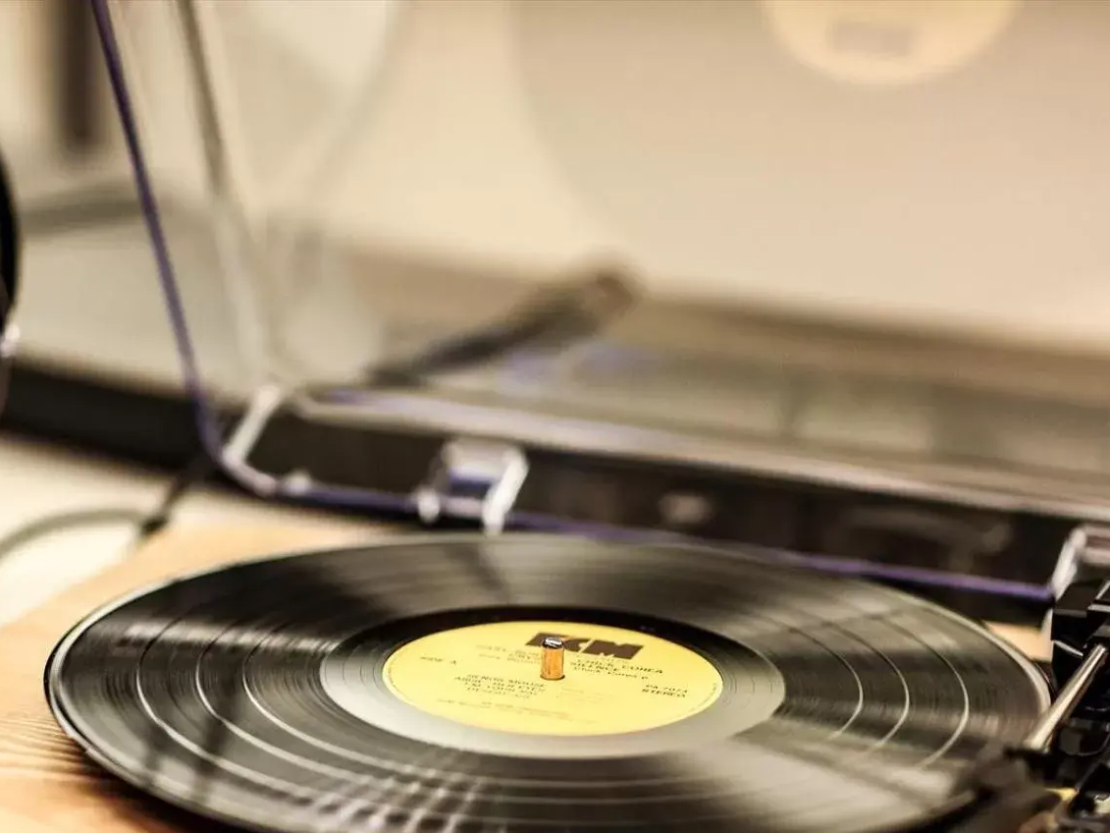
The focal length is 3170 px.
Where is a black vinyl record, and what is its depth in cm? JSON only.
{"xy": [524, 747], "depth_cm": 94.3}
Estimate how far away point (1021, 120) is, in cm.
118.2
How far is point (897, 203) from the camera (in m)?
1.24
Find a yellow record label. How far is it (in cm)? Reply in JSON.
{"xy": [553, 706], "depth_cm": 99.2}
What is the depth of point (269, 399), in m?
1.38
